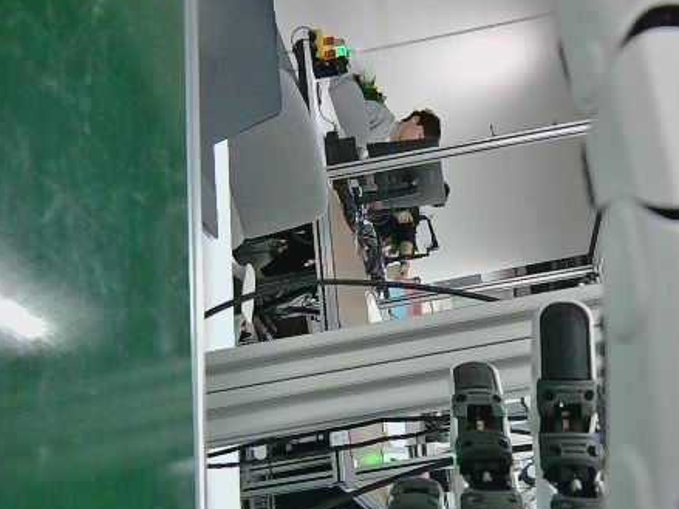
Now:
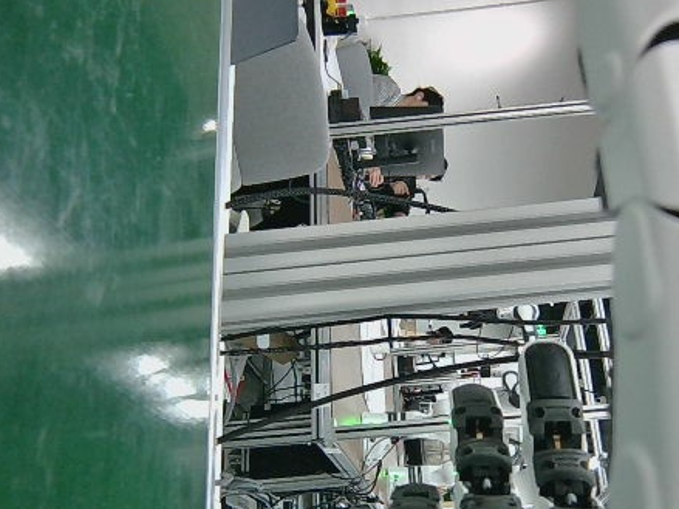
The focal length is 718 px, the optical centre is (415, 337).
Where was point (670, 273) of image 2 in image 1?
moved
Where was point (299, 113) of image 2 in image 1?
[295, 165]
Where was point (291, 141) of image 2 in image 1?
[290, 192]
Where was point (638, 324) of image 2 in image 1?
on the gripper
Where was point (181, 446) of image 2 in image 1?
out of view
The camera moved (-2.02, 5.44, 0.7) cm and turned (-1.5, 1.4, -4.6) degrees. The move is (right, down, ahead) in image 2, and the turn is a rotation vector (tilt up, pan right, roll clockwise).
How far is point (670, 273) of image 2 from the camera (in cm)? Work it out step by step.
Same point in image 1: it moved, so can't triangulate
Depth by eye ≈ 7.8 cm
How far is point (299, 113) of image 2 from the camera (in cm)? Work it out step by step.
Same point in image 1: (295, 165)
Lens distortion: small
With the camera's turn undone = (295, 165) rotated by (1.5, -1.4, 4.6) degrees = (291, 134)
Shift in y = 134 - 113 = 21 px
Pixels from centre = 134 - 337 = -203 px
Depth = (focal length × move down - pixels from centre × move ahead) / shift = (718 × 5.44 - (-203) × 0.7) / 21 = (3905.92 - (-142.1)) / 21 = 4048.02 / 21 = 192.8 cm
